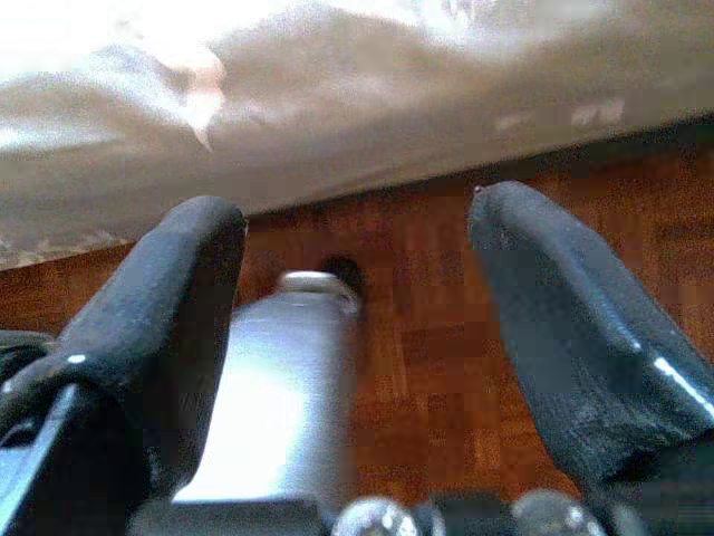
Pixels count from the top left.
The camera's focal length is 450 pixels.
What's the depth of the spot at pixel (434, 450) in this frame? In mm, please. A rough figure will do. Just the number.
726
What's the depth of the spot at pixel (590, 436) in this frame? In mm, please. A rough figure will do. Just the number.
63
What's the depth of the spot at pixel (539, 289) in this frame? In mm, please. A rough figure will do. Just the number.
72
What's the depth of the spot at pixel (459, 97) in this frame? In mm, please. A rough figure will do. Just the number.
258
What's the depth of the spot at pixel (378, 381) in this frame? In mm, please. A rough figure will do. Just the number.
721
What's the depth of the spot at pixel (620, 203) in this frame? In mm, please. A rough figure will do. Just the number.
679
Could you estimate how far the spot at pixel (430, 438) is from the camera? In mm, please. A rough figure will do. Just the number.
725
